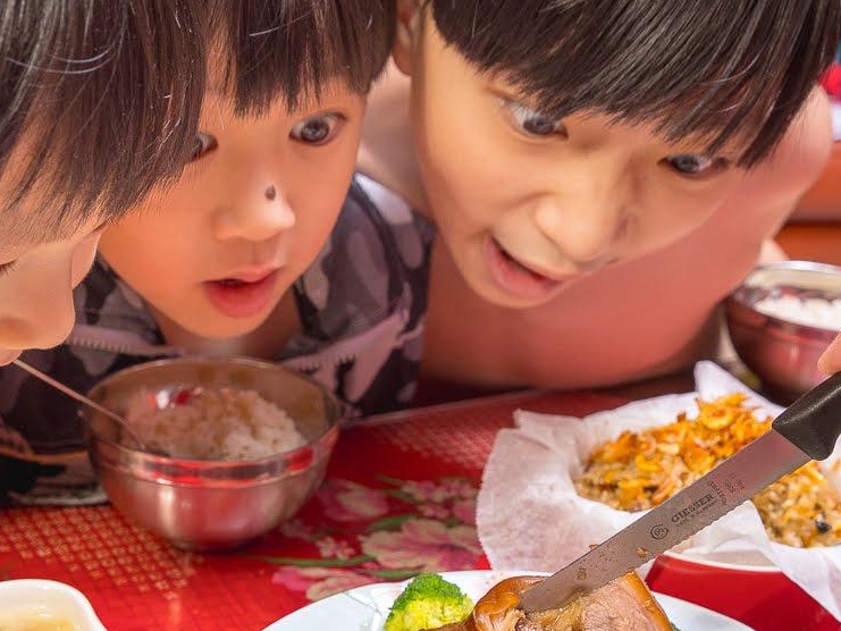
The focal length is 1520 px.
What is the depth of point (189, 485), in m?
0.640
